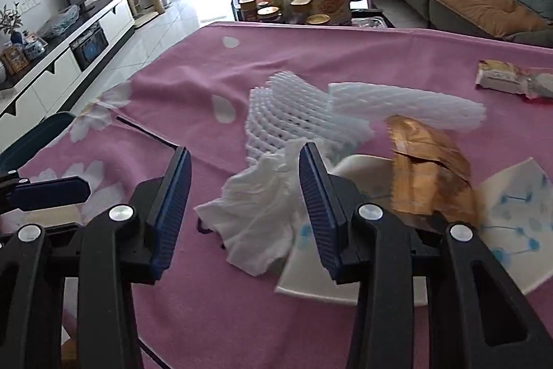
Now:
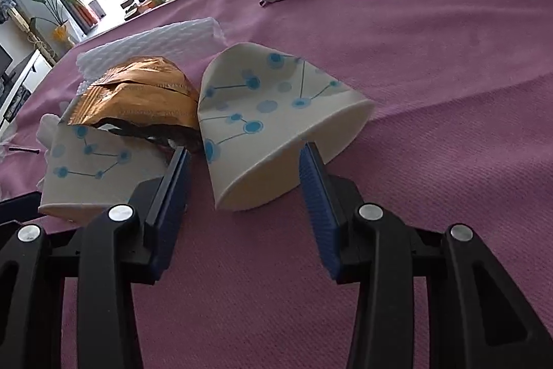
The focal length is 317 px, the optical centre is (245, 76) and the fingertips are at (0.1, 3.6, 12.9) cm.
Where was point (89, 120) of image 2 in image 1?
[420, 209]
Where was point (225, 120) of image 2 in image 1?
[514, 232]
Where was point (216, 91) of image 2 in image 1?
[508, 199]
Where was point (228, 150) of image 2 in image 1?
[516, 262]
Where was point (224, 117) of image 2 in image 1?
[512, 229]
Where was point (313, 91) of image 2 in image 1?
out of view
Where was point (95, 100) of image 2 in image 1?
[409, 176]
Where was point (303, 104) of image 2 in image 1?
out of view
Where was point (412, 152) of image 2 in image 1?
out of view
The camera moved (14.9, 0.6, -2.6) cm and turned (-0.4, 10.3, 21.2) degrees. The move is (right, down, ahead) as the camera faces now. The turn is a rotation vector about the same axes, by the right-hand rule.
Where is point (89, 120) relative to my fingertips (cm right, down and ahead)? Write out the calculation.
Match in image 1: (420, 209)
Lens distortion: too large to triangulate
Estimated depth ~ 16.1 cm
Right of the camera ~ -8.8 cm
Down from the camera ~ 2.5 cm
Offset = (right, down, depth) - fingertips = (-8.8, 2.5, 16.1) - (0.1, 3.6, 12.9) = (-8.9, -1.1, 3.2) cm
Between the fingers? no
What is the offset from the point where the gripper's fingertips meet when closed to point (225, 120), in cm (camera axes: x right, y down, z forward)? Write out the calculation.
Match in image 1: (514, 232)
Lens distortion: too large to triangulate
Estimated depth ~ 15.3 cm
Right of the camera = (x - centre x) * depth / focal length = (225 - 245) * 15.3 / 317 = -1.0 cm
Down from the camera = (y - centre y) * depth / focal length = (120 - 76) * 15.3 / 317 = 2.1 cm
Offset = (right, down, depth) - fingertips = (-1.0, 2.1, 15.3) - (0.1, 3.6, 12.9) = (-1.1, -1.5, 2.4) cm
Between the fingers? no
